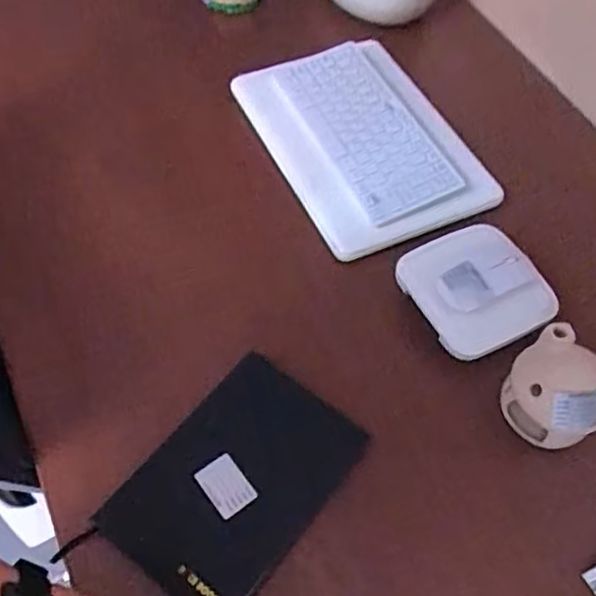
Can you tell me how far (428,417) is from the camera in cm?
62.9

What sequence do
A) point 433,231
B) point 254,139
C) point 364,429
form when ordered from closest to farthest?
point 364,429
point 433,231
point 254,139

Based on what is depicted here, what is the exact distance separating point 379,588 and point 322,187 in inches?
17.49

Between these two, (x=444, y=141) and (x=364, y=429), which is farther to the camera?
(x=444, y=141)

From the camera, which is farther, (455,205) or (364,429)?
(455,205)

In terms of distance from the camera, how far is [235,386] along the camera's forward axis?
2.059ft

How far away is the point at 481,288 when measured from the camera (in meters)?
0.628

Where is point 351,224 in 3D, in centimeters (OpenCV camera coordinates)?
(6.2, -8.4, 73.4)

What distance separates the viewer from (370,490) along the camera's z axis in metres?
0.603

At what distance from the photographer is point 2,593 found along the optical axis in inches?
14.64

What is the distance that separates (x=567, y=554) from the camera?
55.5 centimetres

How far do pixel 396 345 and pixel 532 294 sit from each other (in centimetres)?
14.6

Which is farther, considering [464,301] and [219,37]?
[219,37]

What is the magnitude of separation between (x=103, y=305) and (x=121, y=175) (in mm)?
193

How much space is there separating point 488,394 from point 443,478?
9.5cm

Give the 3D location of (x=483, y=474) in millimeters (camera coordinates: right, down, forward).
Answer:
(175, 167, 596)

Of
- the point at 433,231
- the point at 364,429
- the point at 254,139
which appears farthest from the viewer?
the point at 254,139

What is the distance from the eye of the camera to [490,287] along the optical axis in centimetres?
63.3

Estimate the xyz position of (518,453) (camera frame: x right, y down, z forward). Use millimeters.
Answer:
(210, 148, 602)

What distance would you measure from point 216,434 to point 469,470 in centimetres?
24.7

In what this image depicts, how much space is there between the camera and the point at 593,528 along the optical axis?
562 millimetres

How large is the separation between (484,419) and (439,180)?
0.279m

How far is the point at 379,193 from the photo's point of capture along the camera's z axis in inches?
28.92
